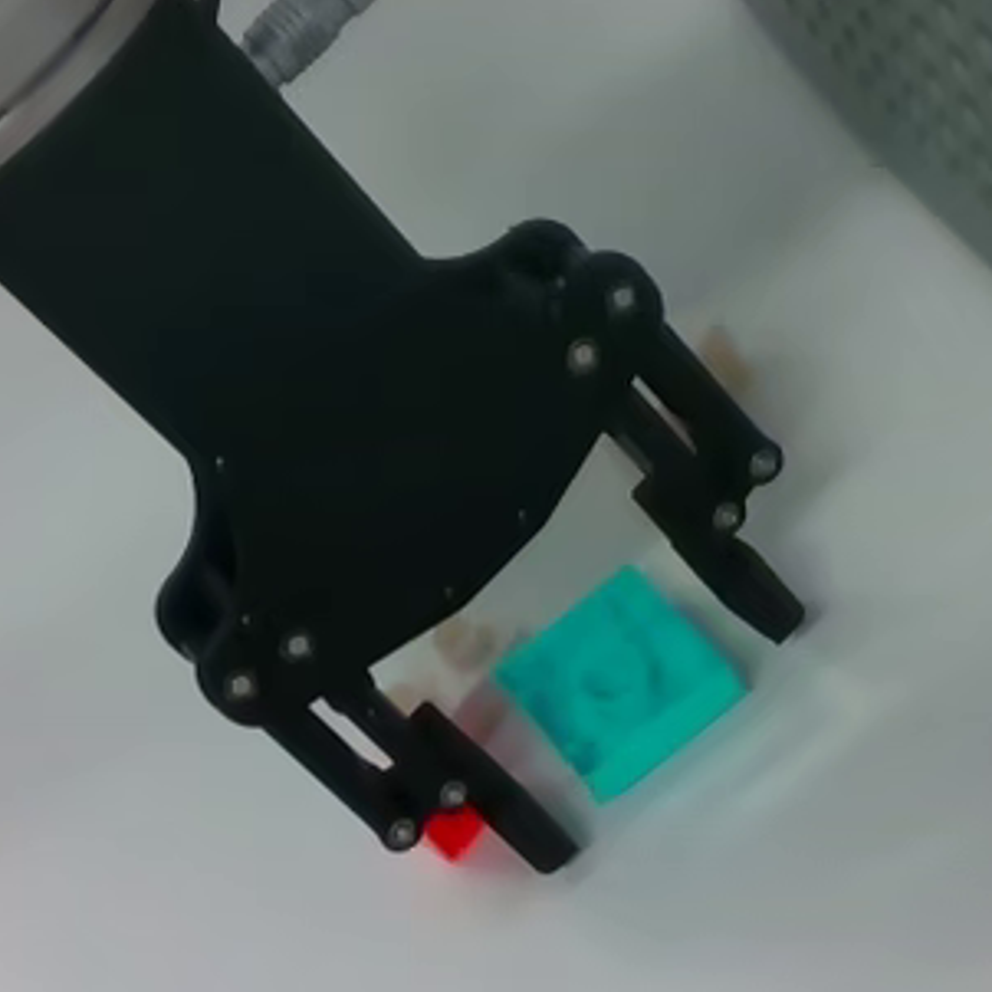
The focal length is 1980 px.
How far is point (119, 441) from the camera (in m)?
0.441
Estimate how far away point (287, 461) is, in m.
0.277
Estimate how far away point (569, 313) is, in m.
0.285
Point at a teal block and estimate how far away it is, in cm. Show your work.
Location: (619, 681)
Endpoints: (549, 741), (689, 622)
Size in pixels = sqrt((689 - 549)**2 + (741 - 622)**2) = 184 px
Real size ~ 3.1 cm
Depth = focal length * real size / size in pixels = 1980 * 3.1 / 184 = 33.4 cm
